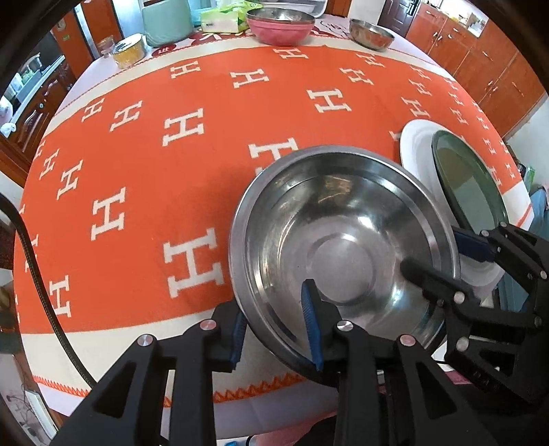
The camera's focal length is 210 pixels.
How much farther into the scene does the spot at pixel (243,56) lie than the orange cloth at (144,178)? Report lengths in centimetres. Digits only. 7.5
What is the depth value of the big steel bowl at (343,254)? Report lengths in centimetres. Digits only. 15.3
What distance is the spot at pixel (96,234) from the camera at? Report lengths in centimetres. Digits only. 15.2
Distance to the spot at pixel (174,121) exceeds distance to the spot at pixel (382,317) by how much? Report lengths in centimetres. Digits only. 6.3
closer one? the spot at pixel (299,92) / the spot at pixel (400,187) spot at pixel (400,187)
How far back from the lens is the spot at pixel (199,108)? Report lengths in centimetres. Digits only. 20.1
